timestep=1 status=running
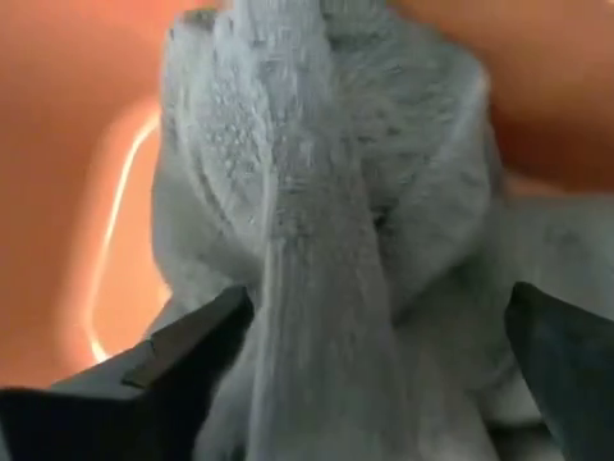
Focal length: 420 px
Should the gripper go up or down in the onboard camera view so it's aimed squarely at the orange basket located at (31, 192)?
up

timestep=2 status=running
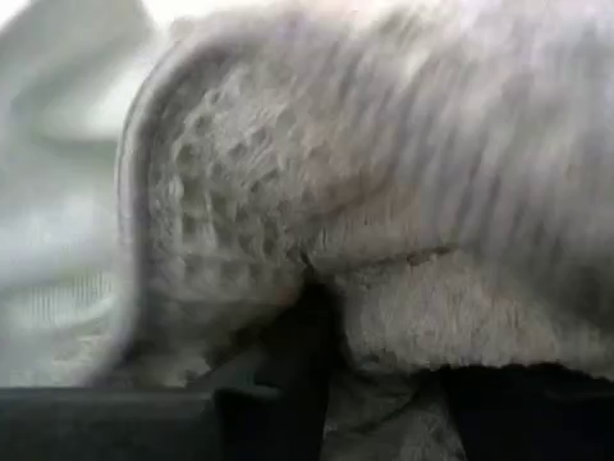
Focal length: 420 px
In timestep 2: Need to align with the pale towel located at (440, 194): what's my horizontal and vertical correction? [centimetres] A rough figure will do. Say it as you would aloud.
right one centimetre / up four centimetres

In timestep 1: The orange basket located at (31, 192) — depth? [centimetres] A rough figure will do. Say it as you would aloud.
seventeen centimetres

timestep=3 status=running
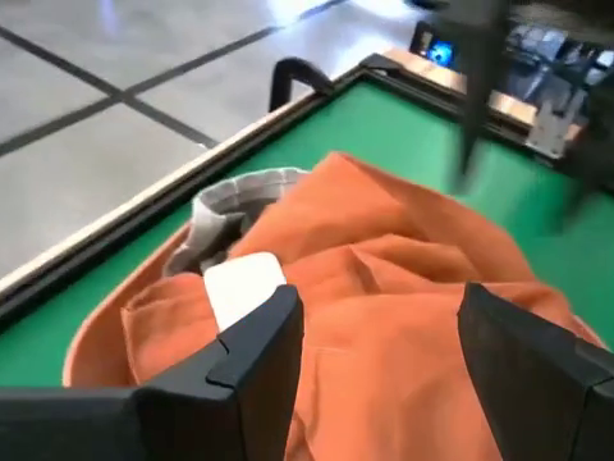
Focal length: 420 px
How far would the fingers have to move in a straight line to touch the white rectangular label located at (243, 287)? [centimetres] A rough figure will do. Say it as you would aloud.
twelve centimetres

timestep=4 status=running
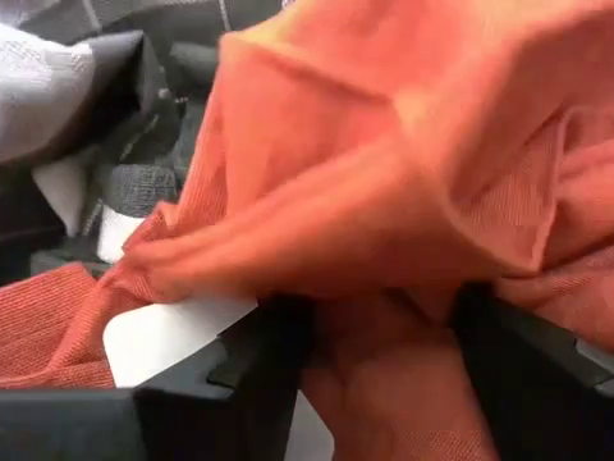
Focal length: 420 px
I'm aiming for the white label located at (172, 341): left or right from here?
left

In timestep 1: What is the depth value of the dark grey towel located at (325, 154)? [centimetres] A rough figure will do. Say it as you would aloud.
eight centimetres

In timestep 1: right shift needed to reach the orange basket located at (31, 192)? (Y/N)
N

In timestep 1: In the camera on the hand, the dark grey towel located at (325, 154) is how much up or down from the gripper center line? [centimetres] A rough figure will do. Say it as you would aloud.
up four centimetres

